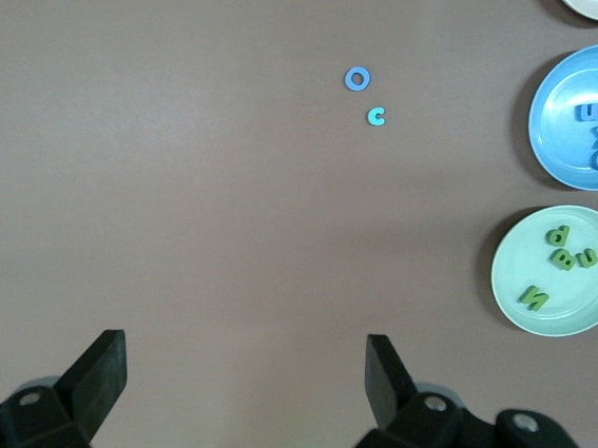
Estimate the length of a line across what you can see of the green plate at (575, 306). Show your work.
Actual span: about 19.4 cm
Opposite edges: (548, 208), (548, 335)
Span in the image = 335 - 208 = 127 px
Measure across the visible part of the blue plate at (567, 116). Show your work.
Actual span: about 17.3 cm
Opposite edges: (567, 58), (567, 184)
Span in the image = 184 - 58 = 126 px
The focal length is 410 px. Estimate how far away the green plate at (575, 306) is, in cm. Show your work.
Distance from the camera = focal length * actual span / span in the image = 410 * 19.4 / 127 = 62.6 cm
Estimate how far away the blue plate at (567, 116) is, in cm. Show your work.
Distance from the camera = focal length * actual span / span in the image = 410 * 17.3 / 126 = 56.3 cm
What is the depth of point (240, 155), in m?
0.601
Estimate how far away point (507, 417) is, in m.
0.098
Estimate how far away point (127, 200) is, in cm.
61.6
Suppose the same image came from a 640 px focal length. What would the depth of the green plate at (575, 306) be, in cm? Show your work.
Distance from the camera = focal length * actual span / span in the image = 640 * 19.4 / 127 = 97.8 cm
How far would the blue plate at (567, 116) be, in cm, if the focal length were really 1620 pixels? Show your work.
Distance from the camera = focal length * actual span / span in the image = 1620 * 17.3 / 126 = 222.4 cm
